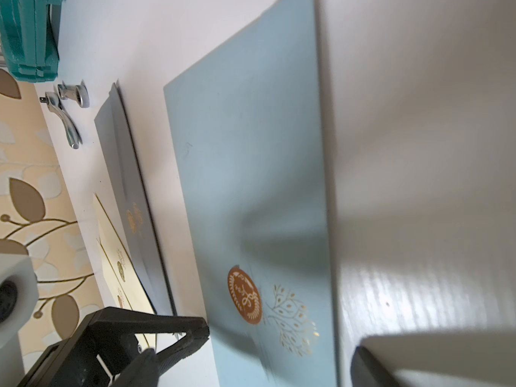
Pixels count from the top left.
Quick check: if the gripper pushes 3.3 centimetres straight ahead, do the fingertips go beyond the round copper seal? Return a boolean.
false
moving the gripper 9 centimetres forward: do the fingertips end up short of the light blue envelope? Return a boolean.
false
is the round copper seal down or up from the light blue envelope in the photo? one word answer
down
